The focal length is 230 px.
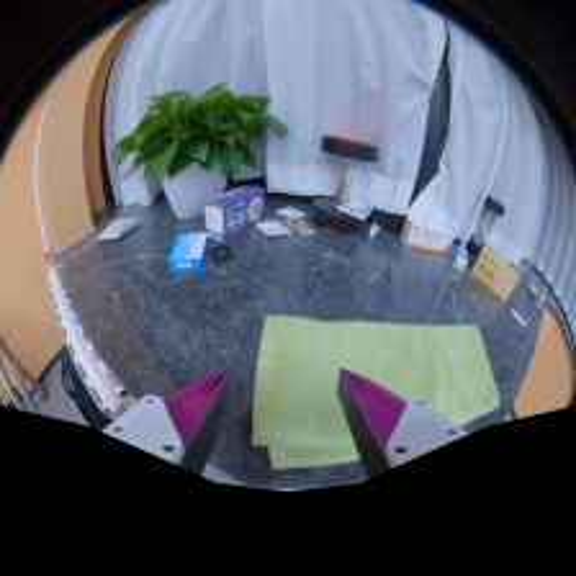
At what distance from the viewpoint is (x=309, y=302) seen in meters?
0.385

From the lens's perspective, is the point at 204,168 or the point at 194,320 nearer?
the point at 194,320

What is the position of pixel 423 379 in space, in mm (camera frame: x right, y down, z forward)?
(186, 127, 250)

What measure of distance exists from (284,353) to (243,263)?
0.235 metres

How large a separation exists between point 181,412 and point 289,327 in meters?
0.233

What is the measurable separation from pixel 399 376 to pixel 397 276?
28.0 cm

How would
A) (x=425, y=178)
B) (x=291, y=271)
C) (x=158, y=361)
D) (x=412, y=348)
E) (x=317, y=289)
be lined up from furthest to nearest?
(x=425, y=178) → (x=291, y=271) → (x=317, y=289) → (x=412, y=348) → (x=158, y=361)

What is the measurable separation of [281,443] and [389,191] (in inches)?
26.81

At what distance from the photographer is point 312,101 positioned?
466 millimetres

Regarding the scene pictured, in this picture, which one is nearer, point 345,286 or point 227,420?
point 227,420

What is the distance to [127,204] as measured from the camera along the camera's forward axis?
0.687 metres

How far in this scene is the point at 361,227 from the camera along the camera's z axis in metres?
0.621

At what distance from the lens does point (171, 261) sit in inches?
15.76

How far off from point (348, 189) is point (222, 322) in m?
0.517

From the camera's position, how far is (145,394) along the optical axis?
0.717 ft

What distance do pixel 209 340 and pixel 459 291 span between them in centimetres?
58.0

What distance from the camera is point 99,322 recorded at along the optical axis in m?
0.284

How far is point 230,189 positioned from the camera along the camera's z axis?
2.451 feet

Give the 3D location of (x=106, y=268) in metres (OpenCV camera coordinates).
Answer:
(-0.424, -0.043, 0.394)

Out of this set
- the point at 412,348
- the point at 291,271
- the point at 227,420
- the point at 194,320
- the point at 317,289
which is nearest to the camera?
the point at 227,420

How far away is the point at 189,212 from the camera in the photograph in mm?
588

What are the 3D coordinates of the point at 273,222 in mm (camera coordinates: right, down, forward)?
(-40, -179, 604)

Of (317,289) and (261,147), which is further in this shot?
(261,147)
